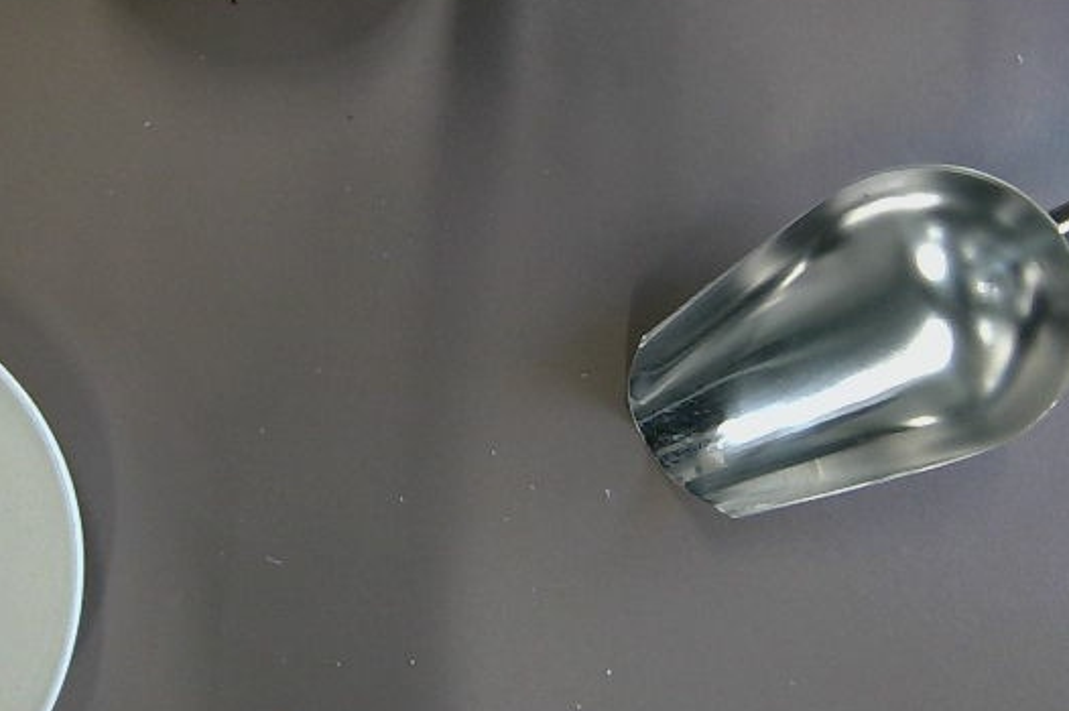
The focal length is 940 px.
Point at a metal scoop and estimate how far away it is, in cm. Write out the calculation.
Location: (866, 338)
Edges: (843, 188), (921, 470)
Apparent span = sqrt((921 - 843)^2 + (470 - 188)^2) = 293 px
True span ≈ 9.9 cm
Depth = focal length * true span / apparent span = 940 * 9.9 / 293 = 31.8 cm
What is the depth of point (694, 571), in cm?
34.0
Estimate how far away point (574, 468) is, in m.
0.345
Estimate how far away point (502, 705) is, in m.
0.336
